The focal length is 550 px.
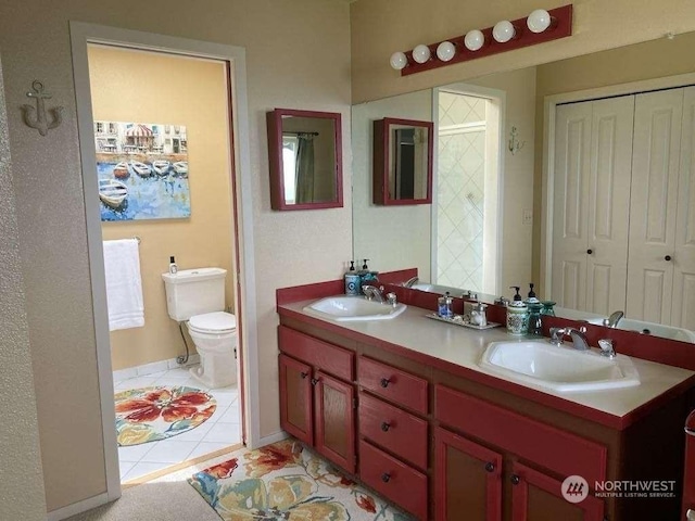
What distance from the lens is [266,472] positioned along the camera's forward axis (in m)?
2.72

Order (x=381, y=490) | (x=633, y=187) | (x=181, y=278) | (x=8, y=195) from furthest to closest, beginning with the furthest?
1. (x=181, y=278)
2. (x=381, y=490)
3. (x=633, y=187)
4. (x=8, y=195)

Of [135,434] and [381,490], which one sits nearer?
[381,490]

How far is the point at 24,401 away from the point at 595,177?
2.01 meters

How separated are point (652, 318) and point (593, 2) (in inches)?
45.0

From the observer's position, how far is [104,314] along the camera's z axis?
2.42 metres

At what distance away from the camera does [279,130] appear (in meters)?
2.78

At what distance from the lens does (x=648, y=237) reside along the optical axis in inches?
78.2

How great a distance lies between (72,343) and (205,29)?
61.4 inches

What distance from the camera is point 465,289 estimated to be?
2645 mm

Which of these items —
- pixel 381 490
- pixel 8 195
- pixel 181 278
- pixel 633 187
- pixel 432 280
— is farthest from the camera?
pixel 181 278

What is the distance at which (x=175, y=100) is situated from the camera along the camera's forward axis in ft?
13.2

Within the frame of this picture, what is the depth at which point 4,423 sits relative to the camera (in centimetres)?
80

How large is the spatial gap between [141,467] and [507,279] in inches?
81.4

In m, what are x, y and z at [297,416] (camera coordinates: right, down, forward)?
(-0.27, 0.83, 2.90)

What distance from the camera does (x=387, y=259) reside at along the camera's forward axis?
3.11m

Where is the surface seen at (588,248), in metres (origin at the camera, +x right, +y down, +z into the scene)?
(0.96, -0.05, 2.17)

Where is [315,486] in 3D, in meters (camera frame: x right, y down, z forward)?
(-0.15, 1.08, 2.59)

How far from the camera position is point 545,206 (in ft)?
7.52

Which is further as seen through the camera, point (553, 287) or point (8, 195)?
point (553, 287)

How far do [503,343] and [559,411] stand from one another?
1.48 feet

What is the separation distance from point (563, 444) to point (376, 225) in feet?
5.79
